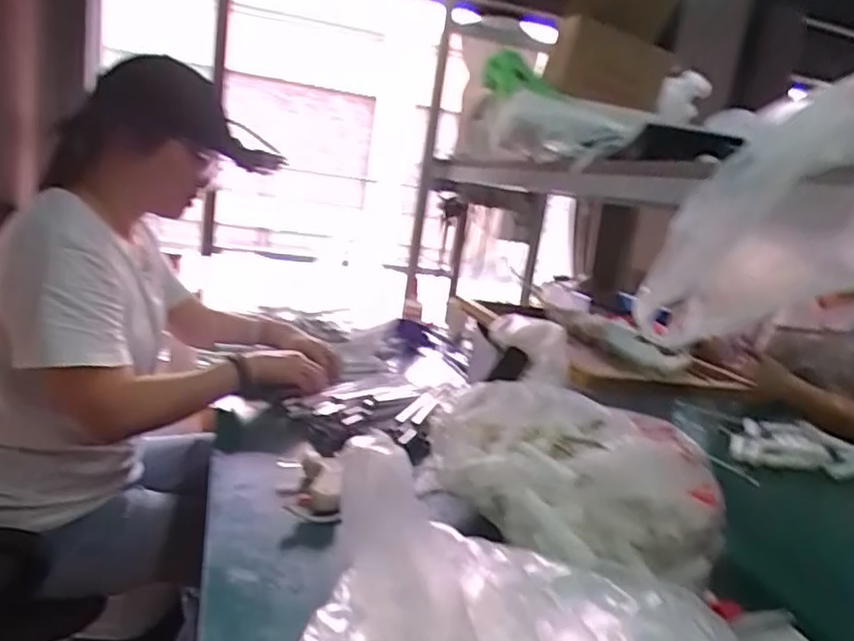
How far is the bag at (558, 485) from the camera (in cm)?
69.6
